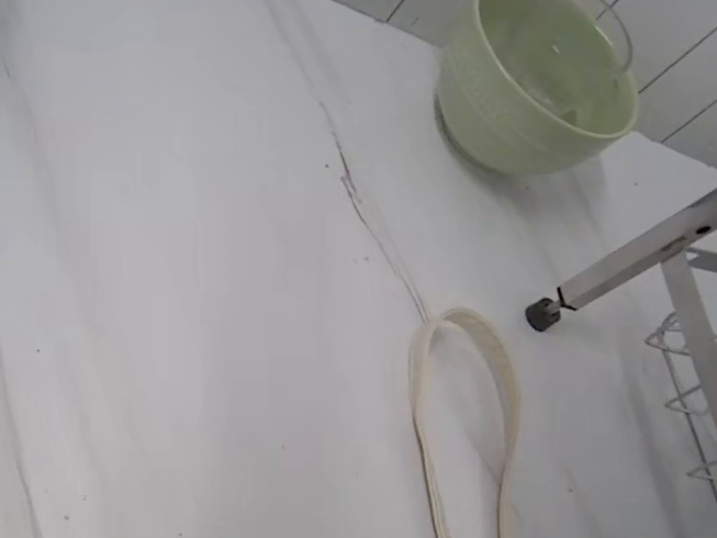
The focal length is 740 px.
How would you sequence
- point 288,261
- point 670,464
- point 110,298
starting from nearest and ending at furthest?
point 110,298 → point 288,261 → point 670,464

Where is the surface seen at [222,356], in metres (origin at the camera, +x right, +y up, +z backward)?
(-0.062, -0.037, -0.339)

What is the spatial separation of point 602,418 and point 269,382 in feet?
0.696

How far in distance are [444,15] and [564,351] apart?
0.266m

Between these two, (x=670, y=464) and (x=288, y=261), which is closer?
(x=288, y=261)

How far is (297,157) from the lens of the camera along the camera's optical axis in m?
0.432

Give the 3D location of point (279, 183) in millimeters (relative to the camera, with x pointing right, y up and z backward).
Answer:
(-45, 41, -415)

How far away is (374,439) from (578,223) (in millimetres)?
240

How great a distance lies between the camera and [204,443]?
1.022ft

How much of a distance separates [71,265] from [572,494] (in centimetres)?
28.3

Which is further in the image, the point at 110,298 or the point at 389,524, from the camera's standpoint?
the point at 389,524

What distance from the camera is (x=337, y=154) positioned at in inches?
17.80

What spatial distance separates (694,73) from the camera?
2.301ft

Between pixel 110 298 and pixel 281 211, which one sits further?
pixel 281 211

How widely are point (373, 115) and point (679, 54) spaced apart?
0.988 feet

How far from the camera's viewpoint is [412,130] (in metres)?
0.502

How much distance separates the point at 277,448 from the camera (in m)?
0.332

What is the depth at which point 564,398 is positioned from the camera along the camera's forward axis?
0.458m

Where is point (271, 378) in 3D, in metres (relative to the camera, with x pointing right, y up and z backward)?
(-0.041, -0.048, -0.350)

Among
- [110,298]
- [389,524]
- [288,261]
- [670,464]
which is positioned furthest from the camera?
[670,464]

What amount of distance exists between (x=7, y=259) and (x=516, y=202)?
32.8cm

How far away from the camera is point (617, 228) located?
57.0 cm

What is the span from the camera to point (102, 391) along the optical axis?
295 millimetres
